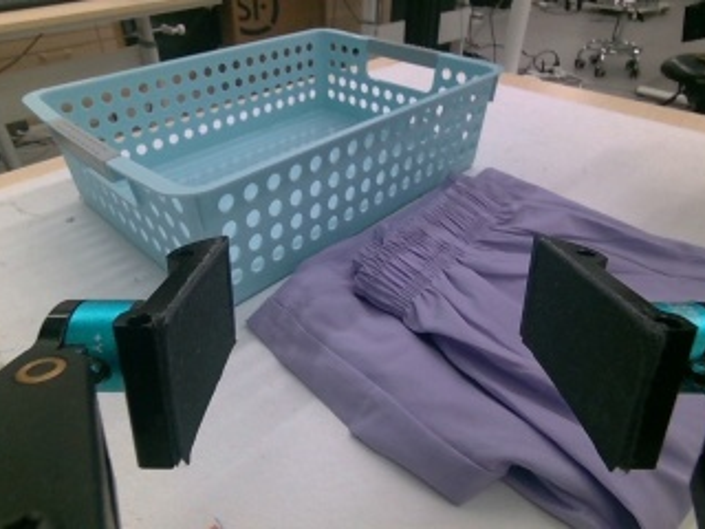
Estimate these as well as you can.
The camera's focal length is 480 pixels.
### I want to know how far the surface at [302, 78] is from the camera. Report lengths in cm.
around 49 centimeters

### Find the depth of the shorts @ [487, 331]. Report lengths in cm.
around 23 centimeters

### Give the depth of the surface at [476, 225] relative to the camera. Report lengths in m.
around 0.32 meters

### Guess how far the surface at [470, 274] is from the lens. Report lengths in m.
around 0.27 meters

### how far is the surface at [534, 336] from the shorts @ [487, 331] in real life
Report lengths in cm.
around 13 centimeters

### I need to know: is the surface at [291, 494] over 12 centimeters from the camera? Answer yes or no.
yes

